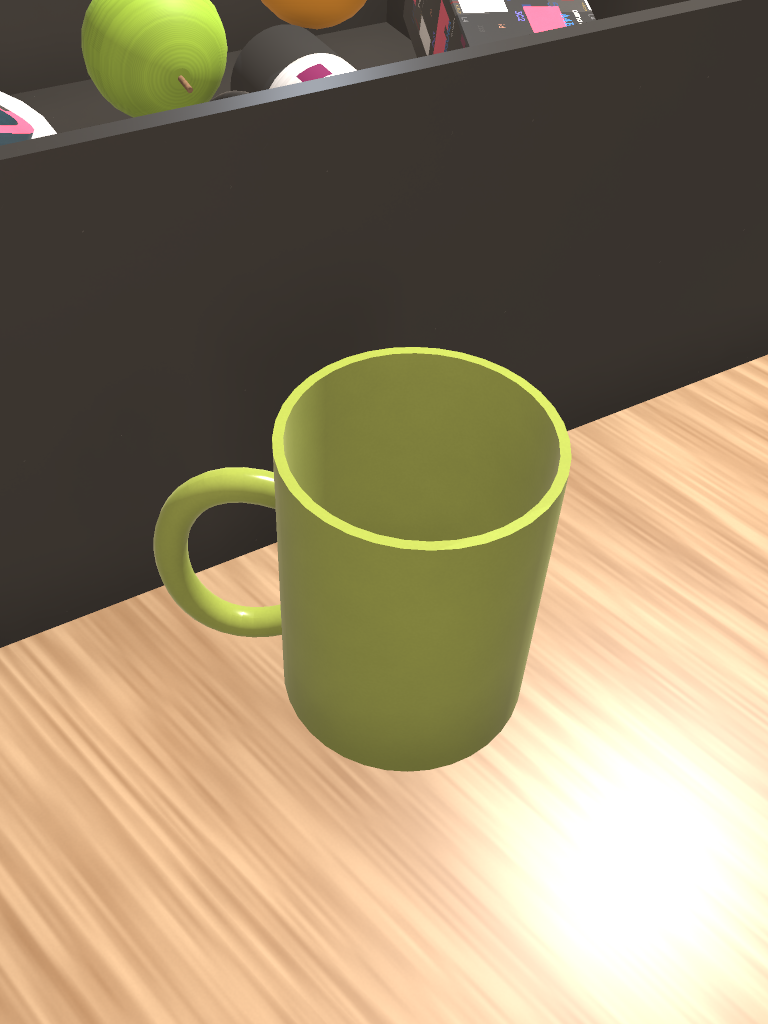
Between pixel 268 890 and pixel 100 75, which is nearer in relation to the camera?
pixel 268 890

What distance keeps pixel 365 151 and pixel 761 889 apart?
0.244 m

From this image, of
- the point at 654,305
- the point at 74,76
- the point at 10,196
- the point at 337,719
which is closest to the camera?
the point at 10,196

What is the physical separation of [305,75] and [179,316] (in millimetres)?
281

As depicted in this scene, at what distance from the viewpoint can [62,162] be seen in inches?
10.40

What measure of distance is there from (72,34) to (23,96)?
46 millimetres

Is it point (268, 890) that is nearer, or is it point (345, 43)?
point (268, 890)

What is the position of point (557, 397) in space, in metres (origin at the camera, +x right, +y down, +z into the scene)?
(0.070, -0.046, 0.433)

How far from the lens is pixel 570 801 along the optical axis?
333 mm

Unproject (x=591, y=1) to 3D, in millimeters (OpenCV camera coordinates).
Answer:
(106, -261, 550)

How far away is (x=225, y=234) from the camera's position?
302 millimetres

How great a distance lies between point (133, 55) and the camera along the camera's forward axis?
1.431 feet

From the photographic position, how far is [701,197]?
0.397 meters

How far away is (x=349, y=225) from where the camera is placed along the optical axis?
0.322m

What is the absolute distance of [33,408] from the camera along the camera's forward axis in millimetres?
308

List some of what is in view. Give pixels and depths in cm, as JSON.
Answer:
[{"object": "mug", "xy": [385, 606], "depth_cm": 28.0}]

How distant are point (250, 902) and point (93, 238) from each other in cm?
18.9

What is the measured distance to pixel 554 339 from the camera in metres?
0.408
